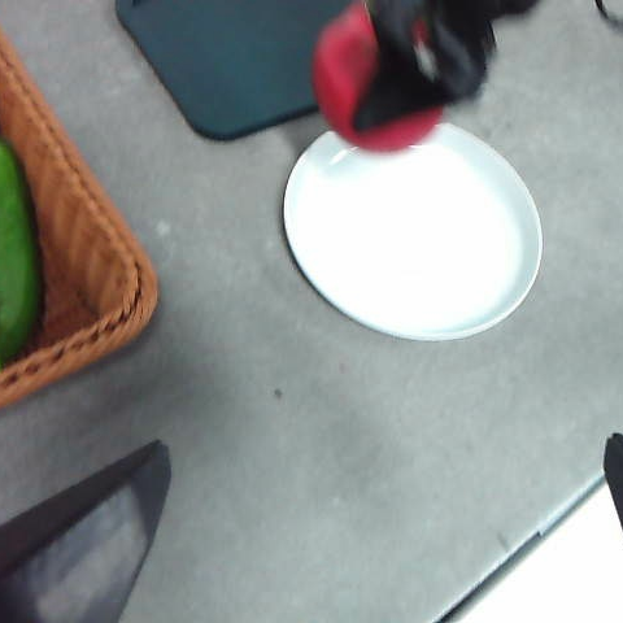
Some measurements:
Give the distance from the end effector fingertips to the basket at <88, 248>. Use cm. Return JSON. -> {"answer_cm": 27.1}
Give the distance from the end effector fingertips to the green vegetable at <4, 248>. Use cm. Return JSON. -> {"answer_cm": 30.3}
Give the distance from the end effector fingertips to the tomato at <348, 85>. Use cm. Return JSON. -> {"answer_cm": 24.2}
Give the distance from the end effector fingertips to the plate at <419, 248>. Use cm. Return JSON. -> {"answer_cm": 31.1}
